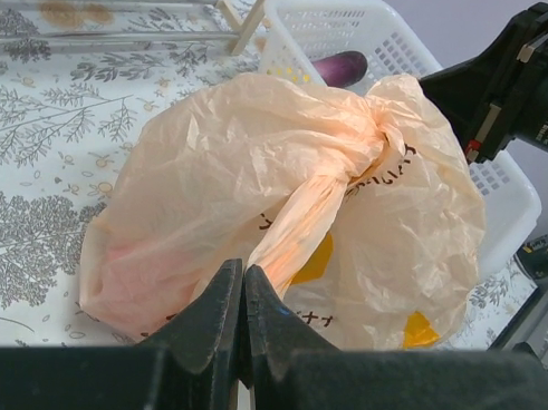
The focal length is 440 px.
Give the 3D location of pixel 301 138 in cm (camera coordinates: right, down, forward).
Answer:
(1.3, -3.2, 21.7)

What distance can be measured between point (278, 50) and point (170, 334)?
0.406m

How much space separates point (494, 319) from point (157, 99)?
1.603ft

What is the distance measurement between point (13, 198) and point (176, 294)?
16.6cm

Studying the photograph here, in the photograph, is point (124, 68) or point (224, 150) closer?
point (224, 150)

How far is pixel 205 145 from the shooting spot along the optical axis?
0.752 ft

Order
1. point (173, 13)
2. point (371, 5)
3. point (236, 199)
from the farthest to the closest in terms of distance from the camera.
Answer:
1. point (371, 5)
2. point (173, 13)
3. point (236, 199)

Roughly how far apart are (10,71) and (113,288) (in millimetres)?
231

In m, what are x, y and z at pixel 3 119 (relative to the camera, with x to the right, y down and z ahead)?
(-0.216, -0.068, 0.336)

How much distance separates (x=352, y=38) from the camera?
0.604 meters

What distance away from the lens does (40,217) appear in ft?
1.031

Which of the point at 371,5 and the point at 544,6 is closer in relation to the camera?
the point at 544,6

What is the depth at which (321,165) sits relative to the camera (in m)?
0.211

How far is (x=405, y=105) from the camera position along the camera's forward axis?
25.3 centimetres

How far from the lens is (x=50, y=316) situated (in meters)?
0.285

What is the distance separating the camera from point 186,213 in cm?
22.6

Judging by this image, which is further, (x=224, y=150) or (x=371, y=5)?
(x=371, y=5)

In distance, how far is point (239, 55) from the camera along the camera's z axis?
547 mm

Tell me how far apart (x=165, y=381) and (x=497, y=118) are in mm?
319

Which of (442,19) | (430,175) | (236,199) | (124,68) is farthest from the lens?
(442,19)

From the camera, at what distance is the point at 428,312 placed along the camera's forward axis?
0.241 metres

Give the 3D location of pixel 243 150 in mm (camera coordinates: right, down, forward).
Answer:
(-15, -27, 219)

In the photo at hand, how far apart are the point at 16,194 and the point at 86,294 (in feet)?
0.337
